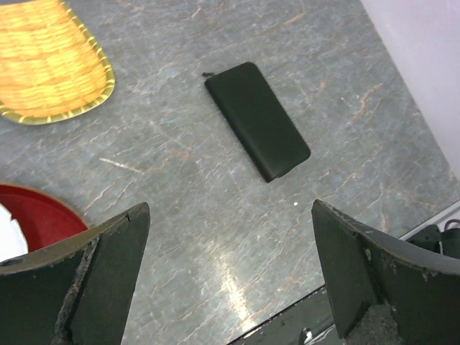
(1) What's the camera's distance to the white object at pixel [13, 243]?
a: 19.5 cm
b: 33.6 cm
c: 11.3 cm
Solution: b
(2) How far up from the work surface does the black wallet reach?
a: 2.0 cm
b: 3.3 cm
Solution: b
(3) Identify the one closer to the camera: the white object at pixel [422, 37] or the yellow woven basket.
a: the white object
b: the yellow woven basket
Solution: b
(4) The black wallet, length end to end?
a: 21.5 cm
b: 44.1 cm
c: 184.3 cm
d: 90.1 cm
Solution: a
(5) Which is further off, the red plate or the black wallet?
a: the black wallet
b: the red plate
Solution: a
